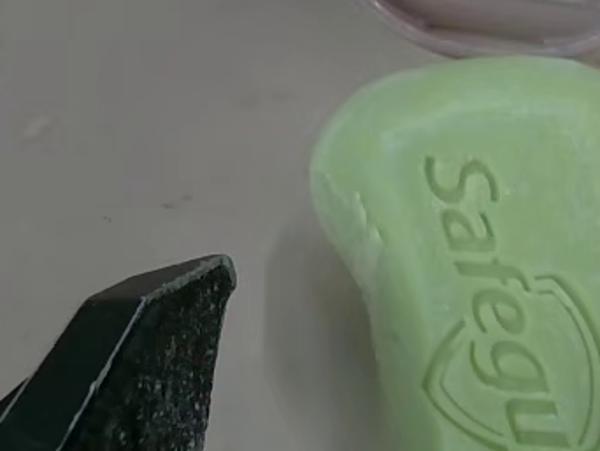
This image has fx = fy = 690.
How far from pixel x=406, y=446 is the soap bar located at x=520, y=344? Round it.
2 cm

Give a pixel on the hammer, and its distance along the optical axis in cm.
no hammer in this image

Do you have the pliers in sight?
no

